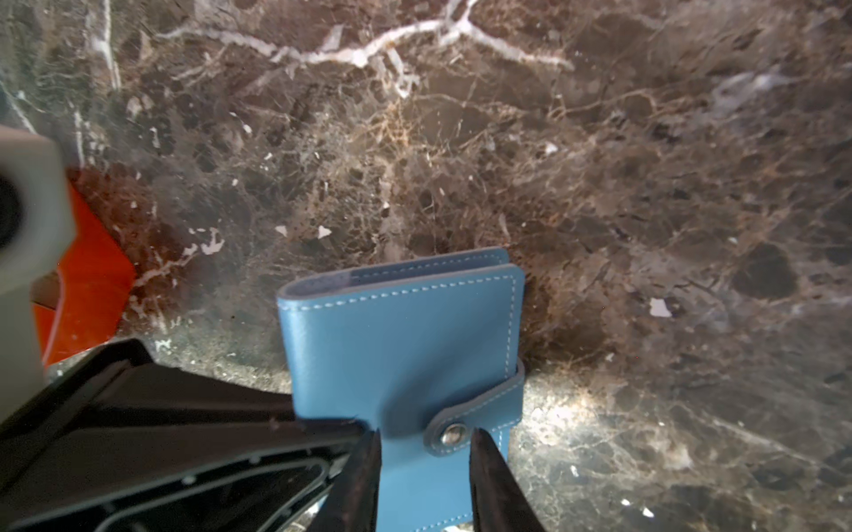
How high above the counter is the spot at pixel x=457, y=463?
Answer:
~0.035 meters
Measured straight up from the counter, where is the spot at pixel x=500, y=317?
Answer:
~0.035 meters
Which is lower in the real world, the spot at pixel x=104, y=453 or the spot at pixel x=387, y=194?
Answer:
the spot at pixel x=387, y=194
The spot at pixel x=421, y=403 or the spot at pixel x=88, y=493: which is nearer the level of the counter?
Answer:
the spot at pixel x=421, y=403
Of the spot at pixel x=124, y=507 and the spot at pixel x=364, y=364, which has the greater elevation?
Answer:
the spot at pixel x=124, y=507
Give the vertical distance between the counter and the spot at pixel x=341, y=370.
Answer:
~0.061 meters
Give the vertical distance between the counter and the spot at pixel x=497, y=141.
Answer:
~0.000 meters
